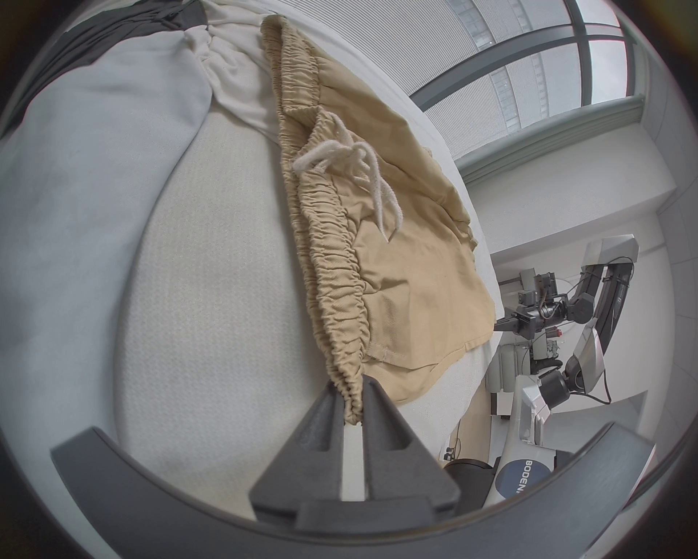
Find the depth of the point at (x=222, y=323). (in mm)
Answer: 72mm.
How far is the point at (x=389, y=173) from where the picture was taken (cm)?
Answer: 18.1cm.
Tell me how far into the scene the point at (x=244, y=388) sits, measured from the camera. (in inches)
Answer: 2.8in.
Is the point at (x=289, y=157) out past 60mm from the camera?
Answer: Yes.
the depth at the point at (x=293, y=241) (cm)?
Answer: 10.8cm.
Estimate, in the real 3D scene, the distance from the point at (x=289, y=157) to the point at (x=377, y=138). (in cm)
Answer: 9.5cm.
